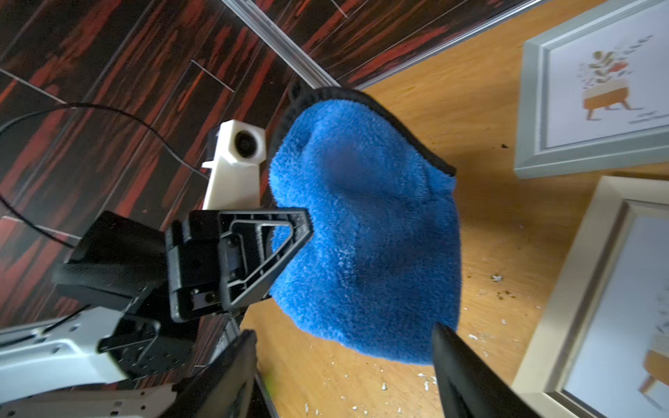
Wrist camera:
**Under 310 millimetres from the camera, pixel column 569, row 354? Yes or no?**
Yes

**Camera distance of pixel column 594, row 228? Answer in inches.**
That's 8.0 inches.

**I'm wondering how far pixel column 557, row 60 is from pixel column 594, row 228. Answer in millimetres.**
Just about 208 millimetres.

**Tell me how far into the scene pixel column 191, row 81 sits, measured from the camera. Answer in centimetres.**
It's roughly 57.4 centimetres from the lens.

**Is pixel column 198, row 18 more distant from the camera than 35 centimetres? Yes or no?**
Yes

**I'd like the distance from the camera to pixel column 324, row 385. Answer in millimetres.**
Close to 339 millimetres.

